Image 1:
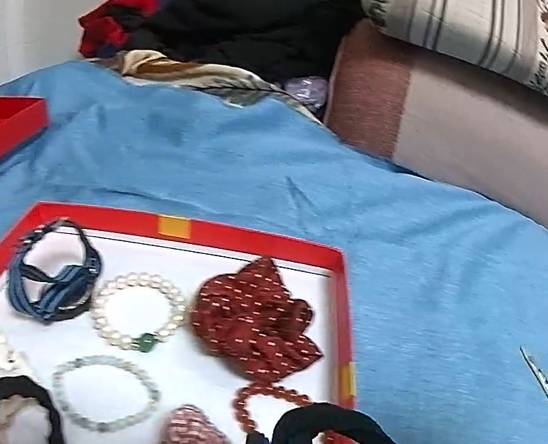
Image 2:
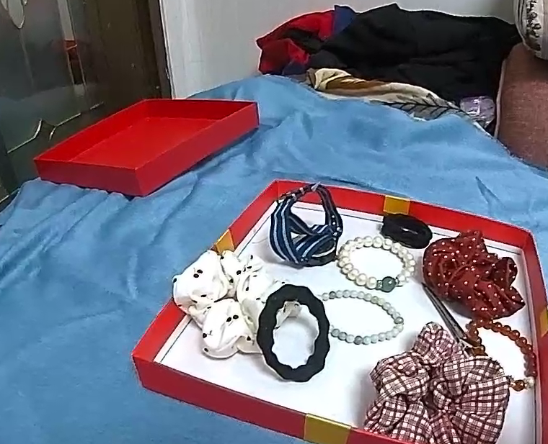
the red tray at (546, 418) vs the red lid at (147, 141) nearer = The red tray
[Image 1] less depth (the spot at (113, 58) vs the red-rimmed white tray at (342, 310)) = The red-rimmed white tray at (342, 310)
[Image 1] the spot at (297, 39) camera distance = 689mm
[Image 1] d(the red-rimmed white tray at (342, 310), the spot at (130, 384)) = 155mm
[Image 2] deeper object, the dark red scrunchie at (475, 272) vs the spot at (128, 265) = The spot at (128, 265)
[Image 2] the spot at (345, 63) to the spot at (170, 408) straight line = 732mm
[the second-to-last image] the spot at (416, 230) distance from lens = 456mm
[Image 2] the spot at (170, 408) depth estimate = 249mm
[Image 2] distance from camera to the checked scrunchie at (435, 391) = 225mm
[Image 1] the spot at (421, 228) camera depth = 462mm
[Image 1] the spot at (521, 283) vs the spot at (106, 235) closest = The spot at (106, 235)
